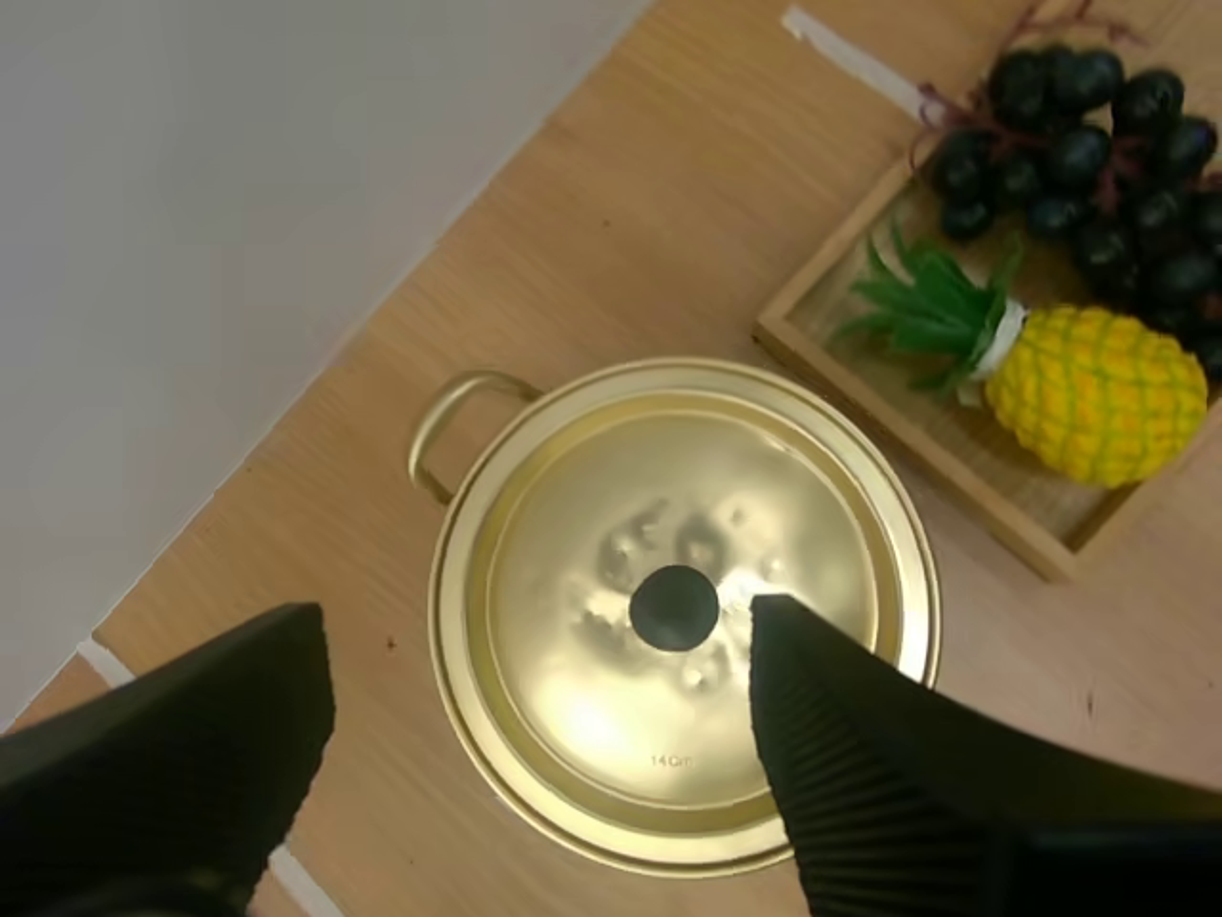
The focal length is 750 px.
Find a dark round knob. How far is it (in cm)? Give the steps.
Position in the image: (673, 610)
Endpoints: (674, 566), (674, 650)
Size in pixels = 650 - 566 = 84 px
Physical size ≈ 2.6 cm
Distance = focal length × physical size / size in pixels = 750 × 2.6 / 84 = 23.2 cm
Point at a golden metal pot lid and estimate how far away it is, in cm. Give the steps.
Position in the image: (663, 491)
Endpoints: (511, 804), (836, 411)
Size in pixels = √((836 - 511)² + (804 - 411)²) = 510 px
Physical size ≈ 16.9 cm
Distance = focal length × physical size / size in pixels = 750 × 16.9 / 510 = 24.9 cm
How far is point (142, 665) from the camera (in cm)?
35.1
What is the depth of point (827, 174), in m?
0.334
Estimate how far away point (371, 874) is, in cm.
32.2
